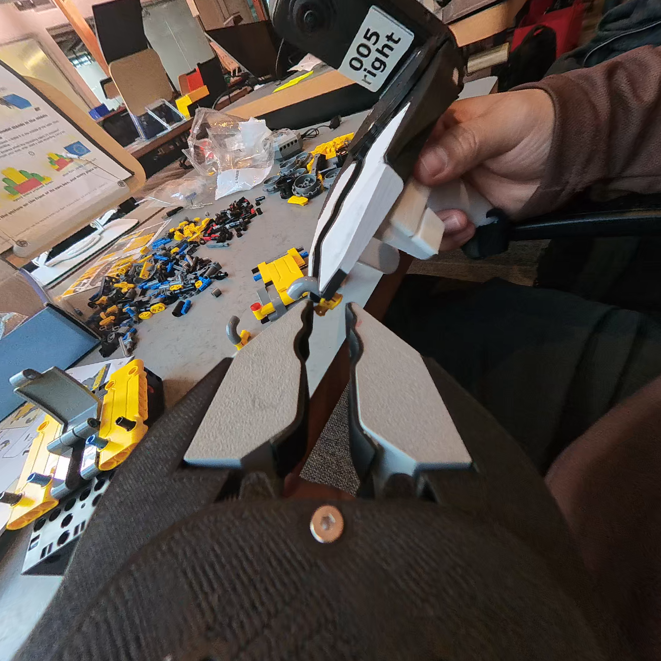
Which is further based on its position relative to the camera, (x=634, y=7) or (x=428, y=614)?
(x=634, y=7)

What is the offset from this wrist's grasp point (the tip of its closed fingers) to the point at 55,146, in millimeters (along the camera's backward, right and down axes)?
(-335, -484, -309)

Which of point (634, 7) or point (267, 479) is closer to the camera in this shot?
point (267, 479)

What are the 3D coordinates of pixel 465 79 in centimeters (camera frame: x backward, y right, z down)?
(-54.2, 26.5, -49.1)

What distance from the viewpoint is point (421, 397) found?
0.080 meters

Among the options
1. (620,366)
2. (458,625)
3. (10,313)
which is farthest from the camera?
(10,313)

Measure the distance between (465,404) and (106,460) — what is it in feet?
0.568

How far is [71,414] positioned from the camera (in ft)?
0.555

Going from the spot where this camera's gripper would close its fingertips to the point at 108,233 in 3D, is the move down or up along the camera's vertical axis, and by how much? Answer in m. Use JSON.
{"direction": "up", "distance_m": 0.198}

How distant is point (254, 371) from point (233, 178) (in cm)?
51.5

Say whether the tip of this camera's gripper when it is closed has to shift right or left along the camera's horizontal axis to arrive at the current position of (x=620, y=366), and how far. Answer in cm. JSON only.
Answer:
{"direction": "right", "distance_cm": 20.8}

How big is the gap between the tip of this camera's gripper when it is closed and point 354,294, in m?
0.068

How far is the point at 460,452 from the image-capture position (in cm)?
6.6

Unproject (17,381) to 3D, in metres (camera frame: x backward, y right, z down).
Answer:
(-0.147, -0.167, 0.027)

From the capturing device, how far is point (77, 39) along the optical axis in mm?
4744

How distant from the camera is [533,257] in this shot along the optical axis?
1049 millimetres

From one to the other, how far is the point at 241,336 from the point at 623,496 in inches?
9.08

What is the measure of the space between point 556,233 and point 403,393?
0.204 meters

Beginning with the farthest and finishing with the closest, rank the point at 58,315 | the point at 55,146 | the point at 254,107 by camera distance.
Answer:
1. the point at 254,107
2. the point at 55,146
3. the point at 58,315

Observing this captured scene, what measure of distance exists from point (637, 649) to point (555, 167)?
0.215 metres

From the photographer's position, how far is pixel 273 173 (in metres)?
0.511

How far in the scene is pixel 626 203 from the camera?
0.582 ft

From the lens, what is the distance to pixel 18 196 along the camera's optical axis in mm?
445

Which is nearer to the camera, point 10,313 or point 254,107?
point 10,313

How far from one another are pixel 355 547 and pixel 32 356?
0.350 m

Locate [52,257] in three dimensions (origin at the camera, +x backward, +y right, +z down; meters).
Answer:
(-0.604, -0.606, -0.159)

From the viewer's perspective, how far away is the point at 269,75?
833mm
